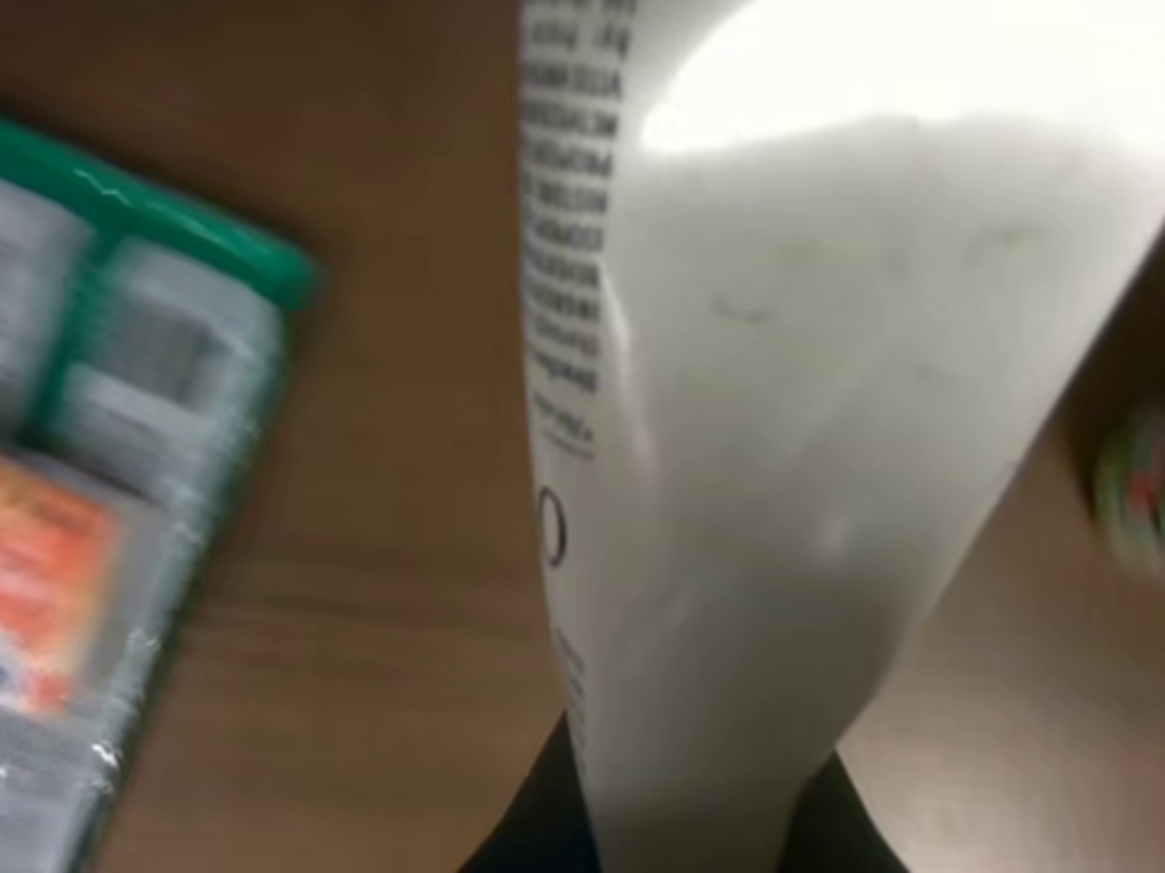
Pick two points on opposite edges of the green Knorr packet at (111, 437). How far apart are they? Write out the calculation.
Actual size ≈ 22.8 cm
Edge pixels: (111, 168), (111, 799)
Size in the image = 799 − 168 = 631 px
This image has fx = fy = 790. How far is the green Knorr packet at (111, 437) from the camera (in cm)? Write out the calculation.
Depth = focal length × actual size / size in the image = 790 × 22.8 / 631 = 28.5 cm
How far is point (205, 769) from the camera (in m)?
0.294
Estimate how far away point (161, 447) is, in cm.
27.2
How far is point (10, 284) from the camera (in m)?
0.266
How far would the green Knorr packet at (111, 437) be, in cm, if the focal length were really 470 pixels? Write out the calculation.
Depth = focal length × actual size / size in the image = 470 × 22.8 / 631 = 17.0 cm
